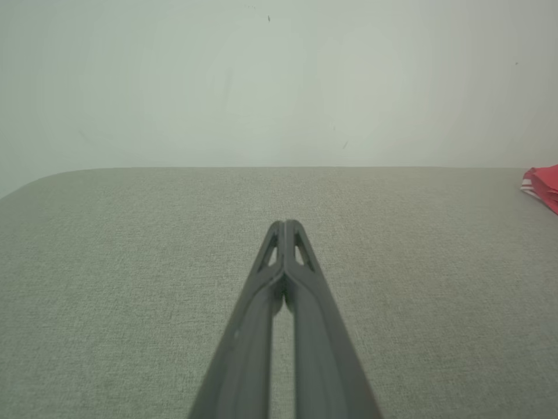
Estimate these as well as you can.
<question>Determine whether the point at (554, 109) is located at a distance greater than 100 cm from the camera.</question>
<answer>nope</answer>
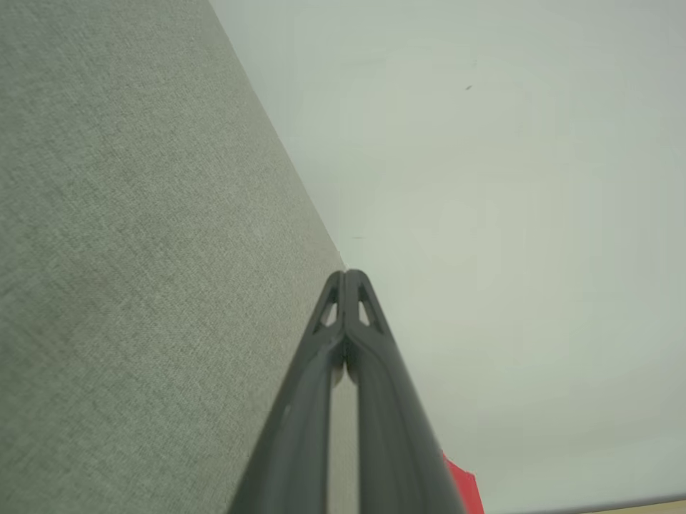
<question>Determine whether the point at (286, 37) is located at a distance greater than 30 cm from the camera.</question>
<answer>yep</answer>
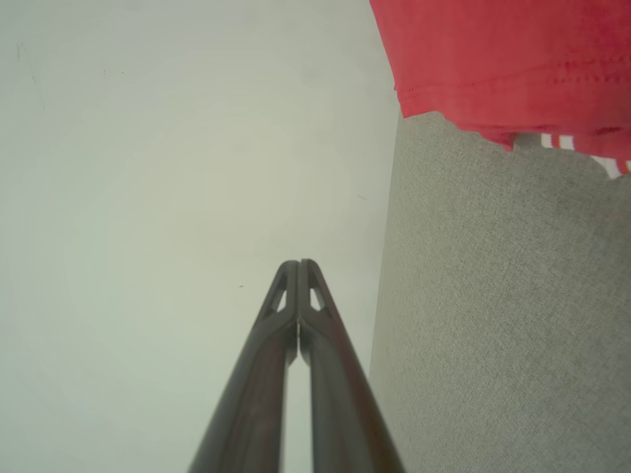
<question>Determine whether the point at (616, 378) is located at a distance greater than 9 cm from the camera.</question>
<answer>yep</answer>
